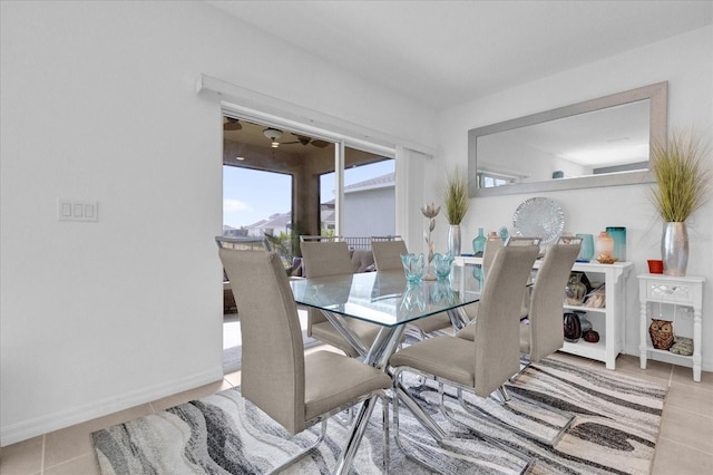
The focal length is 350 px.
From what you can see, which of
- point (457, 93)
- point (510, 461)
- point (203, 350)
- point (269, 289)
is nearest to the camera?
point (269, 289)

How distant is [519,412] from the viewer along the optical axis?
1.99 m

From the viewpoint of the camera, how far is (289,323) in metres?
1.10

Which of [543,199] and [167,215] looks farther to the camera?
[543,199]

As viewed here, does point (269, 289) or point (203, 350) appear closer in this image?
point (269, 289)

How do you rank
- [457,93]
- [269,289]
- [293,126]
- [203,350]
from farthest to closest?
[457,93] > [293,126] > [203,350] > [269,289]

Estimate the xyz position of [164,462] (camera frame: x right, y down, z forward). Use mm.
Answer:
(-868, 1014, 1572)

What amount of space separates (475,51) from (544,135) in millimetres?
1152

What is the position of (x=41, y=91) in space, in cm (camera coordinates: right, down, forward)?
(-169, -78, 187)

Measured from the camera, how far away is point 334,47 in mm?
2988

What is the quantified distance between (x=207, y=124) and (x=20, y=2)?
1.05 metres

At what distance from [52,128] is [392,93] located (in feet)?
9.99

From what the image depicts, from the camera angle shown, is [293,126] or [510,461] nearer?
[510,461]

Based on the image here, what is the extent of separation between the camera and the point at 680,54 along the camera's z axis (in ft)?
9.12

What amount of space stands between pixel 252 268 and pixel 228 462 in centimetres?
103

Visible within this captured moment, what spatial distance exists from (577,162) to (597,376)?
1908 millimetres

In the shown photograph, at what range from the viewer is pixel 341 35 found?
2.80m

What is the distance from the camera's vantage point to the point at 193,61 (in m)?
2.40

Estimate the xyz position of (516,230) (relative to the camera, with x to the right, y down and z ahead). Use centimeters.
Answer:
(168, -8, 366)

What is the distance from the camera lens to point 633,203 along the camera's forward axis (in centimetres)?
300

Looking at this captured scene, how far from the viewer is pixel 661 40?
2.86 m

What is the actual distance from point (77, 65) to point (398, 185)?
296 cm

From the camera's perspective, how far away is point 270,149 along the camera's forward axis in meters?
3.08
